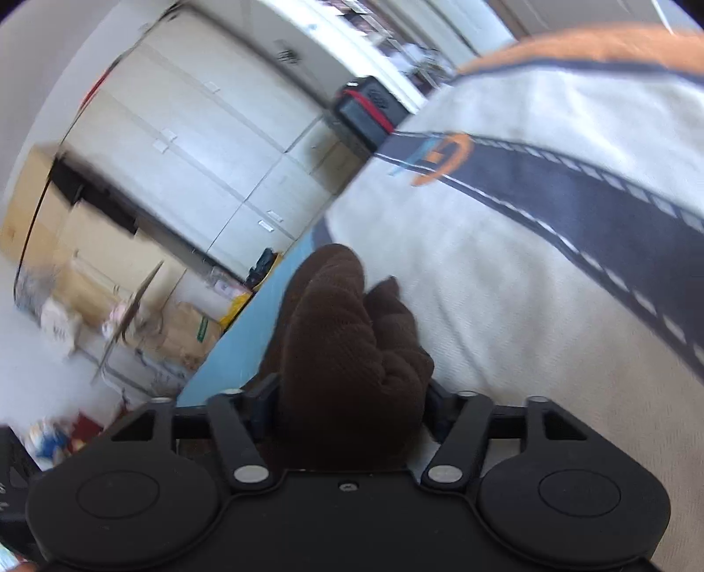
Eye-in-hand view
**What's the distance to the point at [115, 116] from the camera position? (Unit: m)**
1.27 m.

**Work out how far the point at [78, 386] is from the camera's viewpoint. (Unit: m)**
1.39 m.

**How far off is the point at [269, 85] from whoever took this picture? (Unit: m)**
1.54 m.

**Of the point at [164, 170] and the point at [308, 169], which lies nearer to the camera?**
The point at [164, 170].

